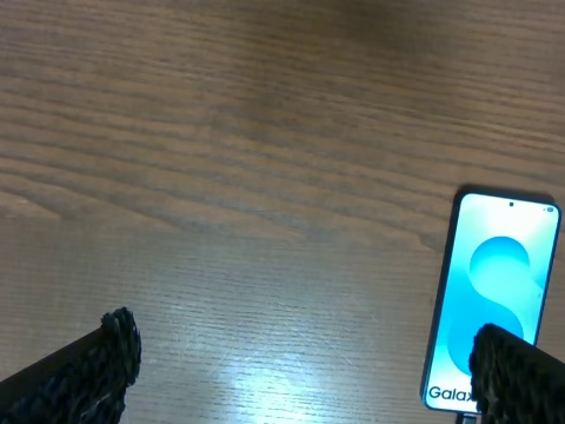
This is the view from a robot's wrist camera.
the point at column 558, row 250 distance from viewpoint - 26cm.
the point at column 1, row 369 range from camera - 26cm.
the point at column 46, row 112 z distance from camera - 25cm.
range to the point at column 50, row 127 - 25cm.
